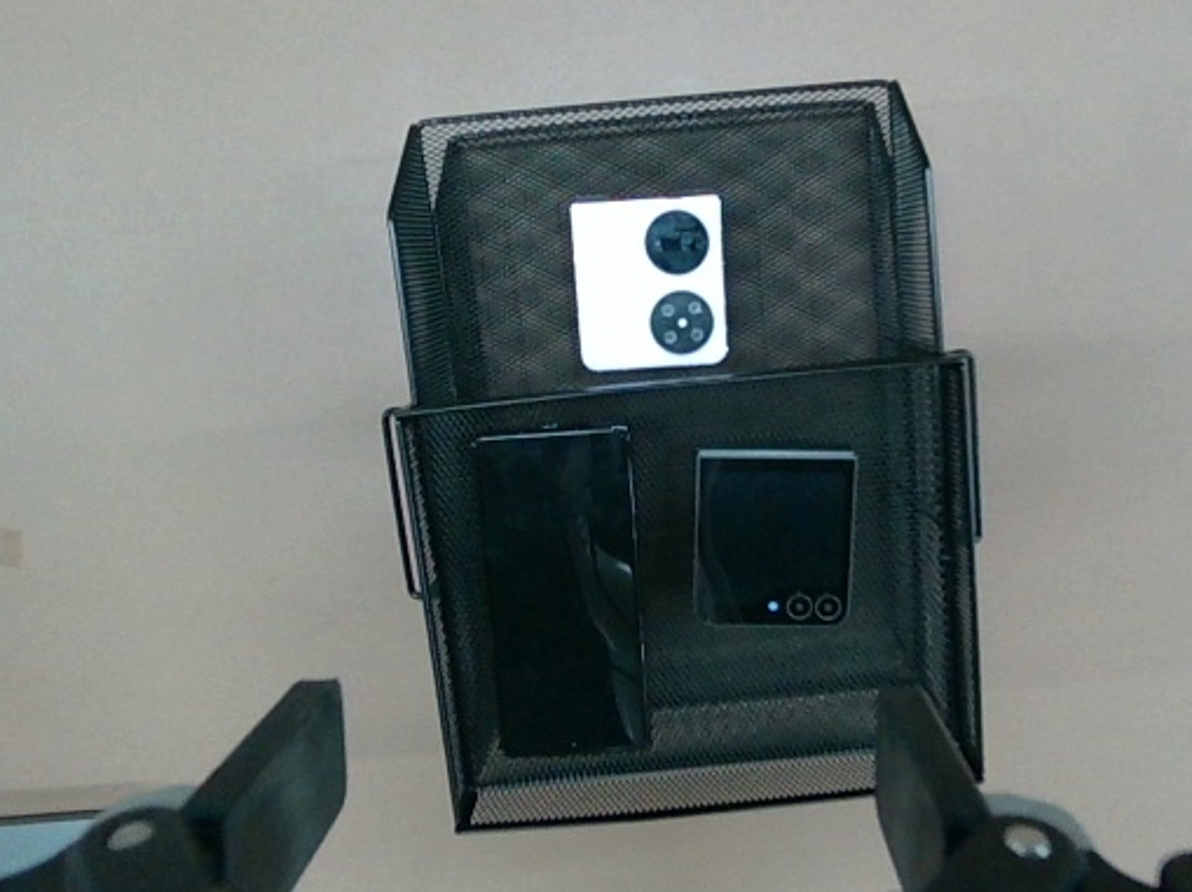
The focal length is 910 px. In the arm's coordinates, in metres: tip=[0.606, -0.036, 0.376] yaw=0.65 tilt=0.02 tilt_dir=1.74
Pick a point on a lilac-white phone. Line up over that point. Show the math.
Lilac-white phone: at (652, 286)
Spot straight below the gripper: (647, 414)
Gap right in the picture ~ 0.005 m
Gap up in the picture ~ 0.076 m
Picture right, in the arm's axes = (cos(yaw), sin(yaw)) = (cos(0.65), sin(0.65)) = (0.796, 0.605)
Picture up, in the arm's axes = (-sin(yaw), cos(yaw)) = (-0.605, 0.796)
Move = gap right * picture right + gap up * picture up = 0.005 * (0.796, 0.605) + 0.076 * (-0.605, 0.796) = (-0.042, 0.064) m
New position = tip + move = (0.606, -0.036) + (-0.042, 0.064) = (0.564, 0.028) m
Distance to move = sqrt((-0.042)**2 + 0.064**2) = 0.077 m
Lined up before moving (within 0.02 m)? 0.077 >= 0.02, so no
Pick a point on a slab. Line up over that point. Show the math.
Slab: at (558, 591)
Spot straight below the gripper: (647, 414)
Gap right in the picture ~ -0.040 m
Gap up in the picture ~ -0.064 m
Picture right, in the arm's axes = (cos(yaw), sin(yaw)) = (cos(0.65), sin(0.65)) = (0.796, 0.605)
Picture up, in the arm's axes = (-sin(yaw), cos(yaw)) = (-0.605, 0.796)
Move = gap right * picture right + gap up * picture up = -0.040 * (0.796, 0.605) + (-0.064) * (-0.605, 0.796) = (0.007, -0.075) m
New position = tip + move = (0.606, -0.036) + (0.007, -0.075) = (0.613, -0.111) m
Distance to move = sqrt(0.007**2 + (-0.075)**2) = 0.075 m
Lined up before moving (within 0.02 m)? 0.075 >= 0.02, so no
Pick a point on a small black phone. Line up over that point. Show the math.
Small black phone: at (778, 539)
Spot straight below the gripper: (647, 414)
Gap right in the picture ~ 0.061 m
Gap up in the picture ~ -0.040 m
Picture right, in the arm's axes = (cos(yaw), sin(yaw)) = (cos(0.65), sin(0.65)) = (0.796, 0.605)
Picture up, in the arm's axes = (-sin(yaw), cos(yaw)) = (-0.605, 0.796)
Move = gap right * picture right + gap up * picture up = 0.061 * (0.796, 0.605) + (-0.040) * (-0.605, 0.796) = (0.073, 0.005) m
New position = tip + move = (0.606, -0.036) + (0.073, 0.005) = (0.679, -0.031) m
Distance to move = sqrt(0.073**2 + 0.005**2) = 0.073 m
Lined up before moving (within 0.02 m)? 0.073 >= 0.02, so no
